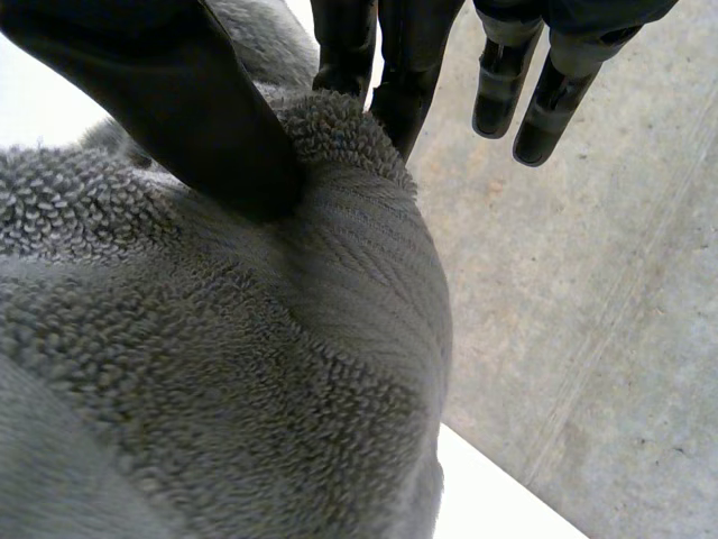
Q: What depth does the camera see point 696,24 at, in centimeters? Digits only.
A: 59.1
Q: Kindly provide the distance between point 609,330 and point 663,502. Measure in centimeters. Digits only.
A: 21.7
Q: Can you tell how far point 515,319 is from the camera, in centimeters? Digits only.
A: 70.7
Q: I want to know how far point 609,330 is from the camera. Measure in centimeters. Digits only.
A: 61.3
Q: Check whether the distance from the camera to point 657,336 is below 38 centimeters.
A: no
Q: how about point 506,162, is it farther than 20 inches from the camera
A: yes
